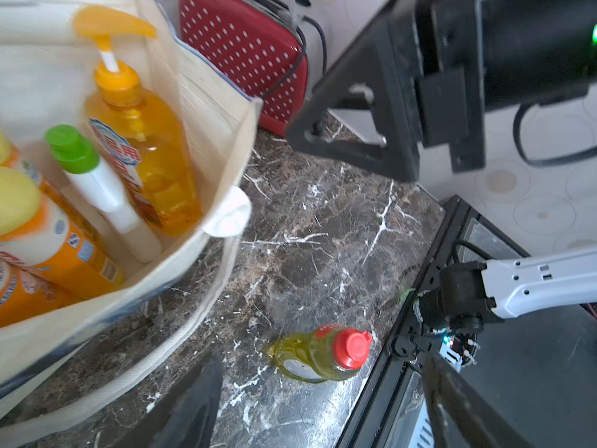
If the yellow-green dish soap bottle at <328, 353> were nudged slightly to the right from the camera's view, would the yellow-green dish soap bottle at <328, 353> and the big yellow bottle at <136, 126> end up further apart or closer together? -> Further apart.
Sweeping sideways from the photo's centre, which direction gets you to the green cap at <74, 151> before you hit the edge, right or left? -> Left.
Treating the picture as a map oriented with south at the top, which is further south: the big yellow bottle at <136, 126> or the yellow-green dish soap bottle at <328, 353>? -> The big yellow bottle.
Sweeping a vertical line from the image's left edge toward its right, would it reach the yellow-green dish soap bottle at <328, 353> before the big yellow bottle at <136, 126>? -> No.
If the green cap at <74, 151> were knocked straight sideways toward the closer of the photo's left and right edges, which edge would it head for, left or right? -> Left.
